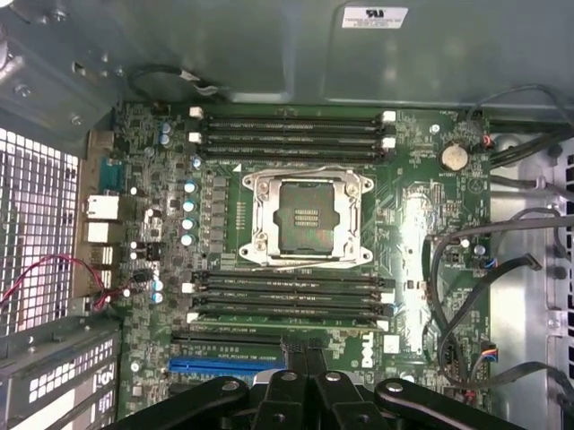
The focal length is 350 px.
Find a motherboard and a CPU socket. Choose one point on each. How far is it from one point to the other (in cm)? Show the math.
Motherboard: pixel (275, 224), depth ≈ 27.5 cm
CPU socket: pixel (306, 210), depth ≈ 27.9 cm
Offset in the image plane ≈ 2.6 cm
Depth offset = 27.9 − 27.5 = 0.4 cm
Total distance = √(offset in the image plane² + depth offset²) = √(2.6² + 0.4²) = 2.6 cm
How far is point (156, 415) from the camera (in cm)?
8.5
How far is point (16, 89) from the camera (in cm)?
17.5
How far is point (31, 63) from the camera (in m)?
0.173
